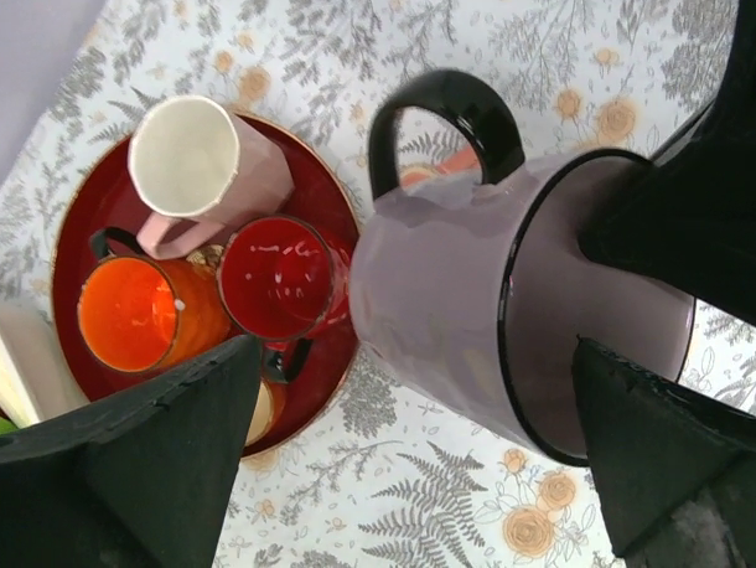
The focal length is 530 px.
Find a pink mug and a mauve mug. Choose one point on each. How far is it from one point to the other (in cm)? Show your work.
Pink mug: pixel (211, 177), depth ≈ 37.2 cm
Mauve mug: pixel (477, 292), depth ≈ 13.1 cm
Gap across the image ≈ 17.6 cm
Depth gap = 37.2 - 13.1 = 24.1 cm
Straight-line distance = √(gap across the image² + depth gap²) = √(17.6² + 24.1²) = 29.8 cm
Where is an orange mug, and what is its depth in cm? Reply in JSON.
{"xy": [153, 316], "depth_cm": 45.5}
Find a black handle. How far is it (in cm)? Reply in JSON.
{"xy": [449, 93], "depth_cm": 12.7}
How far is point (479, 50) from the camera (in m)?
0.433
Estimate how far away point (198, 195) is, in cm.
37.0
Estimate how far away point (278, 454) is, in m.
0.464
